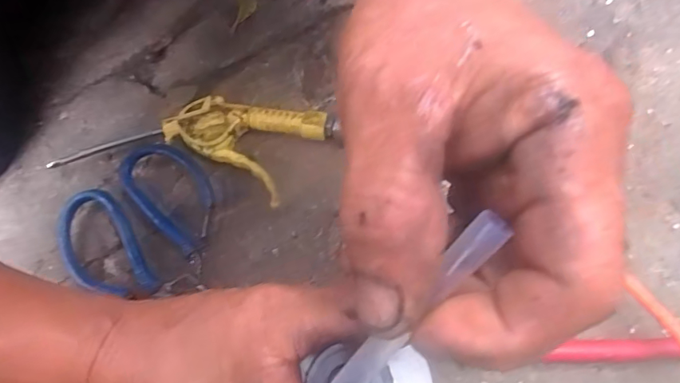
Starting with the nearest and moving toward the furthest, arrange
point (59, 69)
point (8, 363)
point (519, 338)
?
1. point (519, 338)
2. point (8, 363)
3. point (59, 69)

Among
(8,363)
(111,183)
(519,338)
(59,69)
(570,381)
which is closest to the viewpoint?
(519,338)

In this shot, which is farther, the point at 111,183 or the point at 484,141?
the point at 111,183

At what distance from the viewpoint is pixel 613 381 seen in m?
0.323

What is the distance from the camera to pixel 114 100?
1.391 ft

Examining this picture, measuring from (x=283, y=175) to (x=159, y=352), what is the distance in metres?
0.224

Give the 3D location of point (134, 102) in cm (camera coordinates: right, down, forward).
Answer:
(-18.3, -7.9, 42.0)

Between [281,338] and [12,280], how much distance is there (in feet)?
0.386

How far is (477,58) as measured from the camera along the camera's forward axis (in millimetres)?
107

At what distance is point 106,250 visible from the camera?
1.188 ft

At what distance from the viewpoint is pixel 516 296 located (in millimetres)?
103

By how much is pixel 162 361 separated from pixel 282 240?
19.6 centimetres

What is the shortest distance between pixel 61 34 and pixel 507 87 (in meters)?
0.471

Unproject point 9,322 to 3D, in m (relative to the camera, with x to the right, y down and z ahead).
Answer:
(-0.121, 0.048, 0.172)

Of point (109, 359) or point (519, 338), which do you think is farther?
point (109, 359)

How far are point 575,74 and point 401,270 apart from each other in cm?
5.7

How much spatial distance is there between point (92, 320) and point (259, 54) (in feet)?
1.013

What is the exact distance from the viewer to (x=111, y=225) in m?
0.369

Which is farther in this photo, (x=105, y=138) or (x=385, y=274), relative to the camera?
(x=105, y=138)

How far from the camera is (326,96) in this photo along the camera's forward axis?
1.347ft

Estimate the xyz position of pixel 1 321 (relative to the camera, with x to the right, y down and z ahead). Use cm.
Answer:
(-12.3, 4.7, 17.2)

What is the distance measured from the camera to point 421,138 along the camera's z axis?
0.354 feet

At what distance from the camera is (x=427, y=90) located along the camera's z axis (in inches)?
4.26
